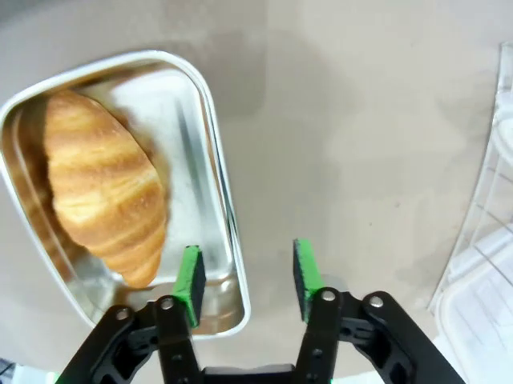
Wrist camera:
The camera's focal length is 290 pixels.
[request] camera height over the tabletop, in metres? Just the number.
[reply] 0.178
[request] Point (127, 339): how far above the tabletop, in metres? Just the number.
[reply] 0.122
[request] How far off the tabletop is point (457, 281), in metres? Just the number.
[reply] 0.041
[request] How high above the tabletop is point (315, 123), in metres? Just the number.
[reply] 0.000
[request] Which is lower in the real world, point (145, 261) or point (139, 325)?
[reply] point (145, 261)
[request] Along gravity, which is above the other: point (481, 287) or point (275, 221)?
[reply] point (481, 287)
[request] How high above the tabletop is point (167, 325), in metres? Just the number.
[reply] 0.119
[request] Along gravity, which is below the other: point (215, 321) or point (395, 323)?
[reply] point (215, 321)
